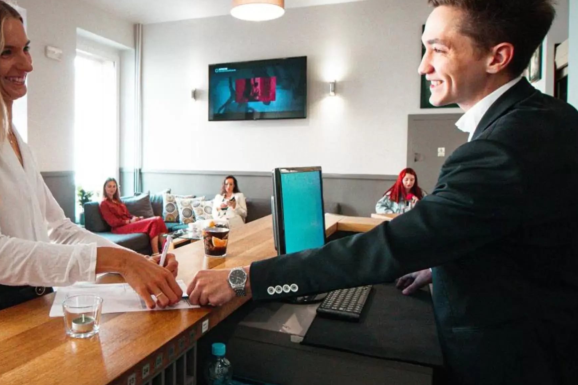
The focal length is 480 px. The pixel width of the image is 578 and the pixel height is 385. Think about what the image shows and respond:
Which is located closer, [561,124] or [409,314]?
[561,124]

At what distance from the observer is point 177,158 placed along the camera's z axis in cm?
685

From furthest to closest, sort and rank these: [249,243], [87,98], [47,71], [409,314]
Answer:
[87,98], [47,71], [249,243], [409,314]

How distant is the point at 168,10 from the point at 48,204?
5.52 meters

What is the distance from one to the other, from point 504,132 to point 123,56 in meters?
6.80

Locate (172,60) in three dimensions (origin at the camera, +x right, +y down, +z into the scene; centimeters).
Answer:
(-171, -193, 677)

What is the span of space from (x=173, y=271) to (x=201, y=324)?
306mm

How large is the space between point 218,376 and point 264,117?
5.38 m

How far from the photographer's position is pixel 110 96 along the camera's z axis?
677 cm

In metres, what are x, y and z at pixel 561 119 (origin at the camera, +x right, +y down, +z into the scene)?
(0.53, -0.15, 1.05)

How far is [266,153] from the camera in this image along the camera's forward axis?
6.57 meters

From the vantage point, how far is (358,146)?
6248 mm

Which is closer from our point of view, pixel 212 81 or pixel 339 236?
pixel 339 236

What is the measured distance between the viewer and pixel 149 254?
533 centimetres

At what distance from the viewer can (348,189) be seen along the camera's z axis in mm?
6274

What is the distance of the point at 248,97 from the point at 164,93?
1329 millimetres

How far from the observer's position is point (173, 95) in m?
6.79

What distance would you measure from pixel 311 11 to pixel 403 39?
121 cm

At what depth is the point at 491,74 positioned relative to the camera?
1154mm

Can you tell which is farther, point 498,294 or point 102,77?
point 102,77

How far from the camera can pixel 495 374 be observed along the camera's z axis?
1.06 meters

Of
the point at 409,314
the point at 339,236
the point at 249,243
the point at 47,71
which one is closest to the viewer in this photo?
the point at 409,314

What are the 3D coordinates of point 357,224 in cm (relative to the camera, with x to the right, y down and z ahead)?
(34, 16, 262)
